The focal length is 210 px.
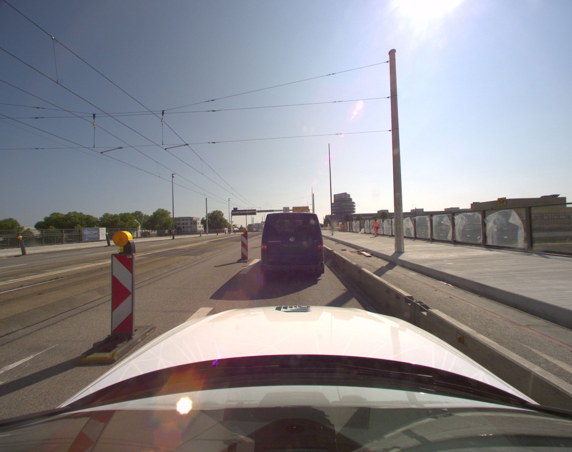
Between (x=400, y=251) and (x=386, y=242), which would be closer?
(x=400, y=251)

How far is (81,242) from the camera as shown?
2776 centimetres

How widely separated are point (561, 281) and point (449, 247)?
6.79 meters

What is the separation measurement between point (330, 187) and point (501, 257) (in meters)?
21.6

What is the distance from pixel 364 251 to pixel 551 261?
678 cm

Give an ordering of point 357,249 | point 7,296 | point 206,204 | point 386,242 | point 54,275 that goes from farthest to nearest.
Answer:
point 206,204, point 386,242, point 357,249, point 54,275, point 7,296

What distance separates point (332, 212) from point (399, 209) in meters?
18.1

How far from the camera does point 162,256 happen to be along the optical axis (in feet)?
33.4

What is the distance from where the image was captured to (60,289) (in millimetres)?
4832

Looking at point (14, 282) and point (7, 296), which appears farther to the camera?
point (14, 282)

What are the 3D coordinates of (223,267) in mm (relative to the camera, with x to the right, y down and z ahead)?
(-2536, 1591, 8121)

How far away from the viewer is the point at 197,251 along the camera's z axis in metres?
12.2

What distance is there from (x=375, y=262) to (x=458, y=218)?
742cm

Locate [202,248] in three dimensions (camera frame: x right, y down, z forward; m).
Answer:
(-5.73, 1.51, 14.00)

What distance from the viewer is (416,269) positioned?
7.44 m

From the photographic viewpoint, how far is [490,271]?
582cm

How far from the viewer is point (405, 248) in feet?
37.6

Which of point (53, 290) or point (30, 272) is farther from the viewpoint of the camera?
point (30, 272)

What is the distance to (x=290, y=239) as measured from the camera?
5.87 m

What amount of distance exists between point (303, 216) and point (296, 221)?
0.23 m

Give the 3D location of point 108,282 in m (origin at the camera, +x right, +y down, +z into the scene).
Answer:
(-4.52, 1.43, 5.32)

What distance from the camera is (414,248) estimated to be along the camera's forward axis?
441 inches

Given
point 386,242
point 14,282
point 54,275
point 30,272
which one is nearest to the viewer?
point 14,282
